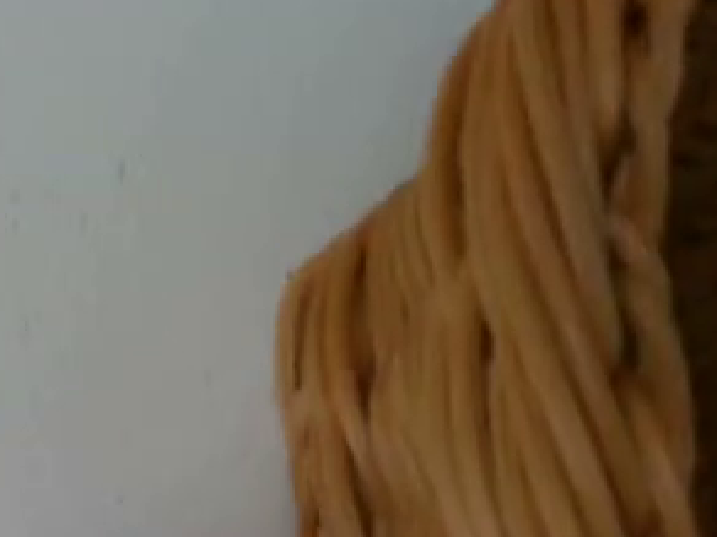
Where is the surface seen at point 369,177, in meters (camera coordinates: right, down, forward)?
(0.001, -0.012, 0.201)

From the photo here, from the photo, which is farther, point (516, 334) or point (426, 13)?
point (426, 13)

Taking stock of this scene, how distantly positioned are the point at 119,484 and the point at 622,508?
0.065m

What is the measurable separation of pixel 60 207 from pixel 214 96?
0.088 ft

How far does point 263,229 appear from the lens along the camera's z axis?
0.189m

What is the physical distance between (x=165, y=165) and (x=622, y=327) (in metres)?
0.069

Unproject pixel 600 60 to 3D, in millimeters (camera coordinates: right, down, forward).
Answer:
(21, -18, 139)

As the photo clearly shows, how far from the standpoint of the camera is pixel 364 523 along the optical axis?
0.164m

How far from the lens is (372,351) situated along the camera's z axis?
16.5 cm

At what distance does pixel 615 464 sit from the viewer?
13.0 centimetres

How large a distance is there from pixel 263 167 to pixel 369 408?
41 millimetres

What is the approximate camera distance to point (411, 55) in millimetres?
210

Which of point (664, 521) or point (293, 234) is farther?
point (293, 234)

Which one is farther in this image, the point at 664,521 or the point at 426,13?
the point at 426,13

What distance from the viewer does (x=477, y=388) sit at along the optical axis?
0.139m

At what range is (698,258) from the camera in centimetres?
21.7

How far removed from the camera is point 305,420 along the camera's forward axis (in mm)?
174

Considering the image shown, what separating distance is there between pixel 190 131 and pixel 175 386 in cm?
3.2

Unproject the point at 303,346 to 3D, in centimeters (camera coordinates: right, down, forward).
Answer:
(-0.6, 0.9, 17.6)

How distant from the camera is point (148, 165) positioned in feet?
0.591

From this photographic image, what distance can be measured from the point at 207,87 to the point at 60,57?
20 mm
